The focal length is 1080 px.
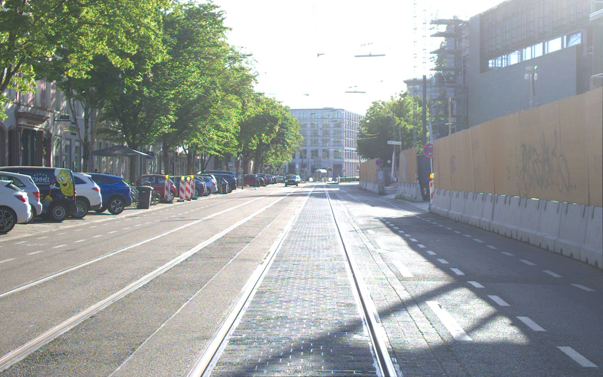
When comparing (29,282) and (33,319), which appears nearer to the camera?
(33,319)

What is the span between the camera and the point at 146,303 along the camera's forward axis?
493 inches

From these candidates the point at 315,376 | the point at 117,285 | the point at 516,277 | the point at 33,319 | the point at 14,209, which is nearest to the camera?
the point at 315,376

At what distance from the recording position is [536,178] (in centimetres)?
2478

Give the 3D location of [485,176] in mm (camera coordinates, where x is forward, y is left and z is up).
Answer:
(33015, -5710, 245)

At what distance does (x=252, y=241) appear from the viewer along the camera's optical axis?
23.6 m

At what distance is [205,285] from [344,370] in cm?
660

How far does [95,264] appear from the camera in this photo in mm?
17938

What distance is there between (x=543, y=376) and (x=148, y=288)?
6967mm

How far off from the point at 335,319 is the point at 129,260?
8.04m

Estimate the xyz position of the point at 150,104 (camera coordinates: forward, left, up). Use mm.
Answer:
(57579, 7975, 4246)

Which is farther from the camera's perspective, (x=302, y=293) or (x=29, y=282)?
(x=29, y=282)

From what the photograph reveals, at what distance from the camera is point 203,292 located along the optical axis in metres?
13.7

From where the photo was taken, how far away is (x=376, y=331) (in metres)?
10.5

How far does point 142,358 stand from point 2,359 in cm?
115

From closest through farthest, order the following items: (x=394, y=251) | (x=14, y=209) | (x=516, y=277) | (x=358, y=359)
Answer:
(x=358, y=359) → (x=516, y=277) → (x=394, y=251) → (x=14, y=209)

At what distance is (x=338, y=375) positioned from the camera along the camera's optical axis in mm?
8205

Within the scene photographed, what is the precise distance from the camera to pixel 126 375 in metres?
8.01

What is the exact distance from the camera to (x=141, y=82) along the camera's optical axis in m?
47.0

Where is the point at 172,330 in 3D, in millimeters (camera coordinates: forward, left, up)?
(10408, 1230, -1395)

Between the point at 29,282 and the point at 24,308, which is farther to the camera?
the point at 29,282

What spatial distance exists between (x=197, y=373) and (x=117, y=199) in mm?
36126

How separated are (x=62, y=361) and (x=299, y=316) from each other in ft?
10.9
